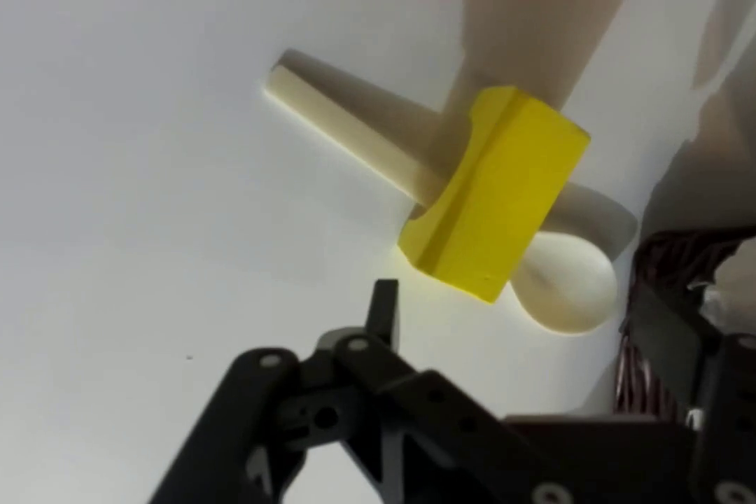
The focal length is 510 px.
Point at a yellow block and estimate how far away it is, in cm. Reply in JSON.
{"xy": [465, 240], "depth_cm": 16.4}
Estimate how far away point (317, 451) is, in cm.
19.8
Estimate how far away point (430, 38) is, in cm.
16.9
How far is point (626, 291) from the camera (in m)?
0.212
